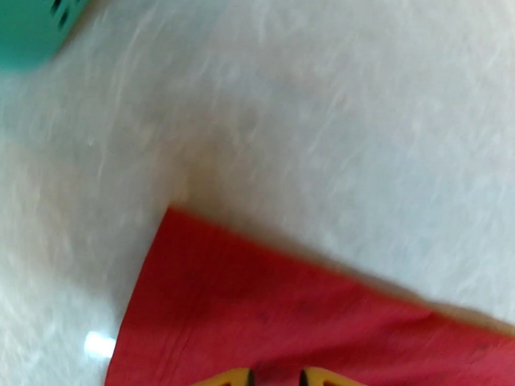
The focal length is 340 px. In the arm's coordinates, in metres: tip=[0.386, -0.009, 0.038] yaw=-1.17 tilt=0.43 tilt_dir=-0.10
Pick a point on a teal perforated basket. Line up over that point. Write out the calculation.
Teal perforated basket: pixel (17, 16)
Where the gripper would land: (232, 321)
Error right in the picture: about -0.061 m
Error up in the picture: about 0.093 m
Picture right, in the arm's axes = (cos(yaw), sin(yaw)) = (cos(-1.17), sin(-1.17)) = (0.390, -0.921)
Picture up, in the arm's axes = (-sin(yaw), cos(yaw)) = (0.921, 0.390)
Move = error right * picture right + error up * picture up = -0.061 * (0.390, -0.921) + 0.093 * (0.921, 0.390) = (0.062, 0.092) m
New position = tip + move = (0.386, -0.009) + (0.062, 0.092) = (0.448, 0.083) m
Distance to move = sqrt(0.062^2 + 0.092^2) = 0.111 m
Lined up before moving (within 0.02 m)? 0.111 >= 0.02, so no
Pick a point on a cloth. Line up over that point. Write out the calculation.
Cloth: pixel (217, 302)
Where the gripper would land: (232, 321)
Error right in the picture: about -0.005 m
Error up in the picture: about 0.008 m
Picture right, in the arm's axes = (cos(yaw), sin(yaw)) = (cos(-1.17), sin(-1.17)) = (0.390, -0.921)
Picture up, in the arm's axes = (-sin(yaw), cos(yaw)) = (0.921, 0.390)
Move = error right * picture right + error up * picture up = -0.005 * (0.390, -0.921) + 0.008 * (0.921, 0.390) = (0.005, 0.008) m
New position = tip + move = (0.386, -0.009) + (0.005, 0.008) = (0.391, -0.001) m
Distance to move = sqrt(0.005^2 + 0.008^2) = 0.009 m
Lined up before moving (within 0.02 m)? 0.009 < 0.02, so yes
